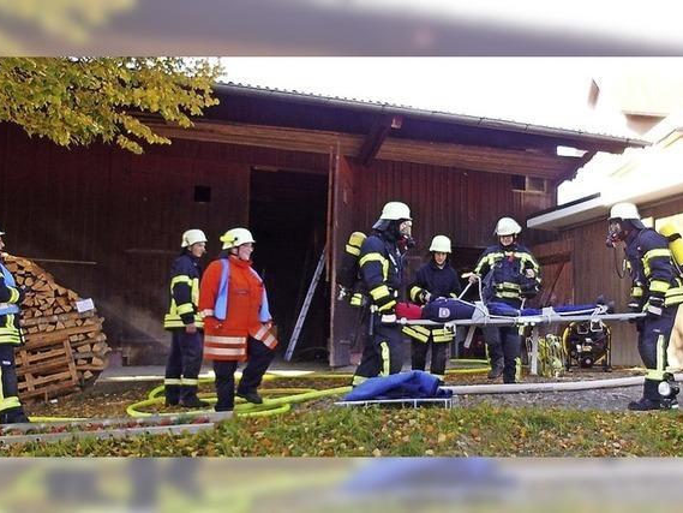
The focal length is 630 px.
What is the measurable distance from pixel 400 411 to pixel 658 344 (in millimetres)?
2435

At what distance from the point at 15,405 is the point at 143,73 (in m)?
3.60

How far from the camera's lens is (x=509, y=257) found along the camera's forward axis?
7655 millimetres

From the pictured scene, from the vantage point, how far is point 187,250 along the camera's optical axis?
6864 mm

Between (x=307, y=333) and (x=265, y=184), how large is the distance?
3.63 meters

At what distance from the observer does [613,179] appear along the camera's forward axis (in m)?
15.1

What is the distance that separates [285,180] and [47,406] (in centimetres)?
677

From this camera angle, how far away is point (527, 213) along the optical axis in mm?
12310

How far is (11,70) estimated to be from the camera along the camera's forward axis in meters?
5.50

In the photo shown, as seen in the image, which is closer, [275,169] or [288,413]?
[288,413]

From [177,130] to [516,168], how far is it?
21.2ft

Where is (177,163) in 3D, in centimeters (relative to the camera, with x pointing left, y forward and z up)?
(278, 1065, 157)

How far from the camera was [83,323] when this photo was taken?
25.4 ft

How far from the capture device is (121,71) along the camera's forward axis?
248 inches

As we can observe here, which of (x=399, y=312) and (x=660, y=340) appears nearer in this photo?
(x=660, y=340)

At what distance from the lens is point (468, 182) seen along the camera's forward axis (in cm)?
1204

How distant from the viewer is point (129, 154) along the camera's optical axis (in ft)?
34.4

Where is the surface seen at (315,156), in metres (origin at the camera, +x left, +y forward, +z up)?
(0.46, 11.03, 1.75)

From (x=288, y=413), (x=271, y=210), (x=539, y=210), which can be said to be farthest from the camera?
(x=271, y=210)

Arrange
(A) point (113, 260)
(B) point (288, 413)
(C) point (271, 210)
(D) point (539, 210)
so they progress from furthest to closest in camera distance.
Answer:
(C) point (271, 210), (D) point (539, 210), (A) point (113, 260), (B) point (288, 413)

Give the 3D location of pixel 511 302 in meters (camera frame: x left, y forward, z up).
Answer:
(-2.08, 7.62, -0.56)

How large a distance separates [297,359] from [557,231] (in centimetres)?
581

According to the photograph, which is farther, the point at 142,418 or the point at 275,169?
the point at 275,169
